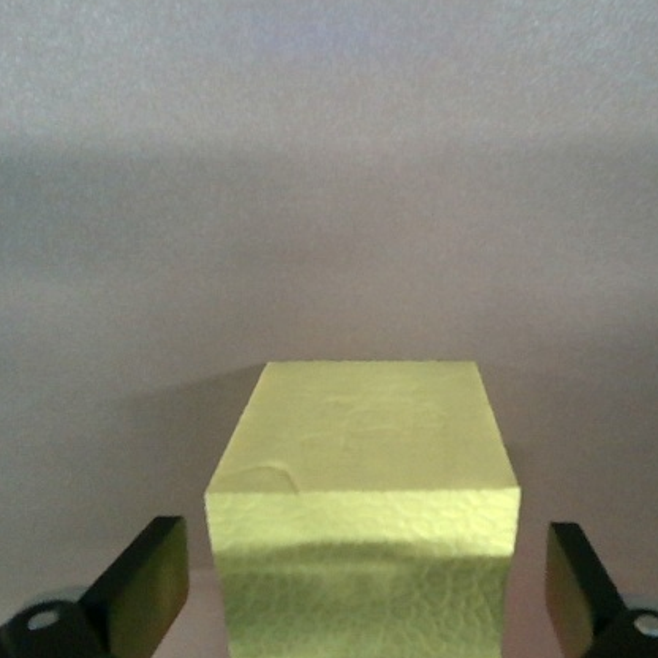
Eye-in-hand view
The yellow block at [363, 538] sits 12 cm from the camera.
